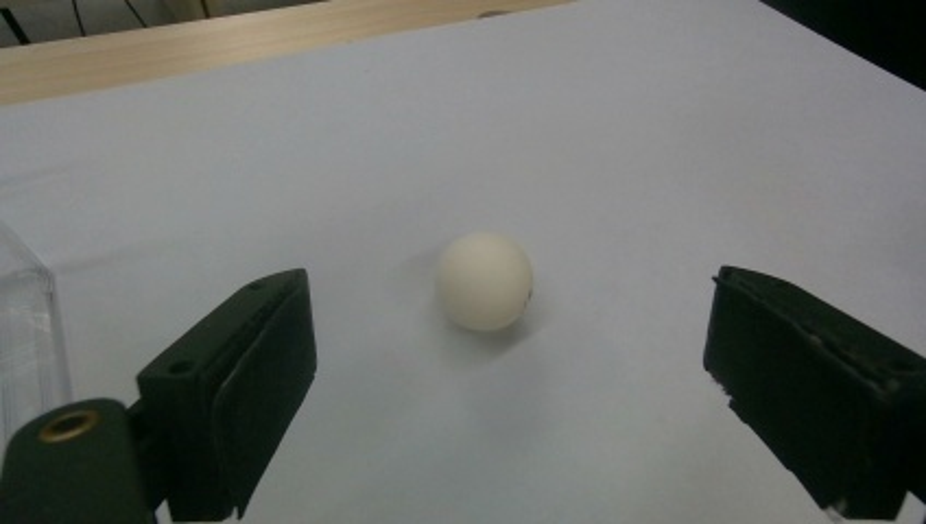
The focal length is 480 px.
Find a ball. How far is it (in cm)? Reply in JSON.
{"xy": [488, 282], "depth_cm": 17.7}
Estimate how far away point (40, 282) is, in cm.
18.9
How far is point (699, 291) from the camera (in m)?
0.23
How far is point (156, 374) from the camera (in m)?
0.06
